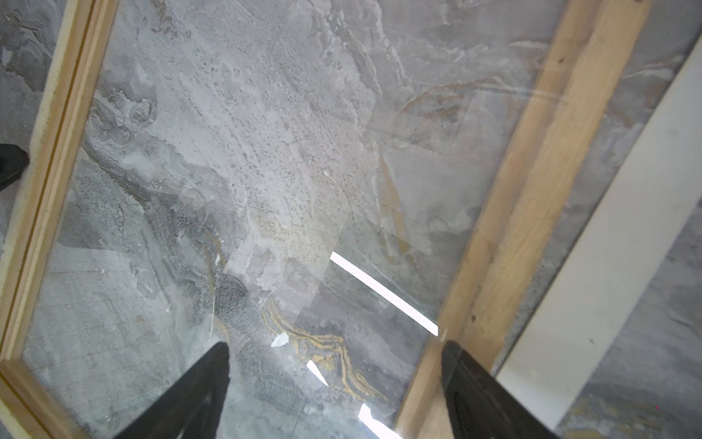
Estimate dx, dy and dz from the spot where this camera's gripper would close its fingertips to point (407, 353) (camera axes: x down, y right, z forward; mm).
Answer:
(14, 37, 27)

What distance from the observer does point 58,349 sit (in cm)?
20.4

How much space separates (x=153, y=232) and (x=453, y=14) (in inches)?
8.77

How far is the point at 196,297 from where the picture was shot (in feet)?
0.53

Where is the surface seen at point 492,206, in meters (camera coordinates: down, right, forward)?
(-0.004, 0.072, 0.112)

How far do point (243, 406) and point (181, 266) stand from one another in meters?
0.09

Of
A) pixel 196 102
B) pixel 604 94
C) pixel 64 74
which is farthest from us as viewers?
pixel 64 74

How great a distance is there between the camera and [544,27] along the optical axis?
108 mm

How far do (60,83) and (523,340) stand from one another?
34.2cm

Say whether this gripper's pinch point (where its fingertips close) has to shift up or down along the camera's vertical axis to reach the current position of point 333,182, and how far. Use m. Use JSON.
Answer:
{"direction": "up", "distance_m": 0.068}

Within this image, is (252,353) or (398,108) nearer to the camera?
(398,108)

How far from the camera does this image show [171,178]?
0.566ft

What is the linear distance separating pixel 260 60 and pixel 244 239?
0.345 feet

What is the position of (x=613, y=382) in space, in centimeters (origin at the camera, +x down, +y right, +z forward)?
(6.2, 11.1, 9.7)

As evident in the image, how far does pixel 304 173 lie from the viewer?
14.2 centimetres

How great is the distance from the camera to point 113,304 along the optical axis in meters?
0.19

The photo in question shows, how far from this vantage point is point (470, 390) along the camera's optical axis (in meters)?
0.07

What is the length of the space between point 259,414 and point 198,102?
19.0 cm

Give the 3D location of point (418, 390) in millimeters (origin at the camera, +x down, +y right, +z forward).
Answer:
(80, 41, 119)

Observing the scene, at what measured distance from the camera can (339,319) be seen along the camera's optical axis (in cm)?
13.2

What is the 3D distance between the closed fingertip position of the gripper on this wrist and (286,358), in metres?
0.06

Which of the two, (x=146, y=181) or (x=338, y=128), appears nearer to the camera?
(x=338, y=128)

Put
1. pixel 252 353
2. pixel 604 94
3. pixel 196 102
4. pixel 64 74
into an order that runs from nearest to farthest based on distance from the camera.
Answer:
pixel 604 94 < pixel 252 353 < pixel 196 102 < pixel 64 74

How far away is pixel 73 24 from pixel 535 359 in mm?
358

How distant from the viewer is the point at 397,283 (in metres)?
0.12

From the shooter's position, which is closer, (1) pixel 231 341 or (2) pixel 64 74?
(1) pixel 231 341

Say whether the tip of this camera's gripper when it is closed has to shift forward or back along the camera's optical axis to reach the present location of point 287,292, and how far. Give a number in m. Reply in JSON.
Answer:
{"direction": "forward", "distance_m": 0.048}
